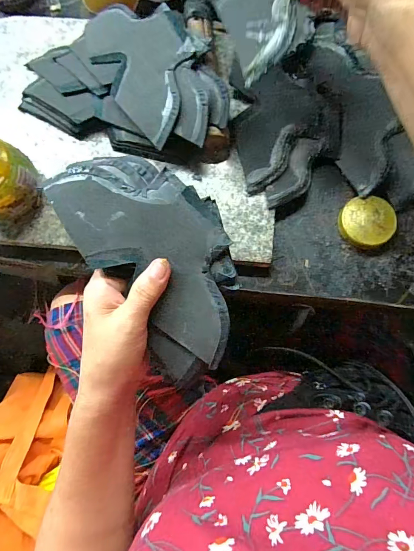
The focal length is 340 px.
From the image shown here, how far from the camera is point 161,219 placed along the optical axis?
259 millimetres

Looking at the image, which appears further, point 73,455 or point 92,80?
point 92,80

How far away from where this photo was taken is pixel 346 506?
223mm

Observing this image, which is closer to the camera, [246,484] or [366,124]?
[246,484]

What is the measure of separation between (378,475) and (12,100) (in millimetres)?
494

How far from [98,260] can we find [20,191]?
0.423 ft

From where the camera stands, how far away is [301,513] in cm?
23.0

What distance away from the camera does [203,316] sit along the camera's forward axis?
10.37 inches

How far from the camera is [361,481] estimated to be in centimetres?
23.4

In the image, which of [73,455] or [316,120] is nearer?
[73,455]

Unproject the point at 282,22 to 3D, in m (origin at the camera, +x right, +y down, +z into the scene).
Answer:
(0.059, -0.199, 0.268)

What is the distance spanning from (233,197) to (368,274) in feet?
0.53

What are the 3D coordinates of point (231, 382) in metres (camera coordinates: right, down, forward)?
(0.031, 0.139, 0.442)

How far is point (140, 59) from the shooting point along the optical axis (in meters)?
0.34

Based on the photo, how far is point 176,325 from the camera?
0.27 meters

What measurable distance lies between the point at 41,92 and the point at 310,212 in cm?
31.7

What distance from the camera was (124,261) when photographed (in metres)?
0.26

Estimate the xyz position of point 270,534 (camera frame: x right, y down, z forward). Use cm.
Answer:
(4.2, 17.1, 22.5)

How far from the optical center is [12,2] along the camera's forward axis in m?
0.42

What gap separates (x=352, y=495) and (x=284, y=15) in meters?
0.36

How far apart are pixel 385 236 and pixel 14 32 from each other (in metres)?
0.47
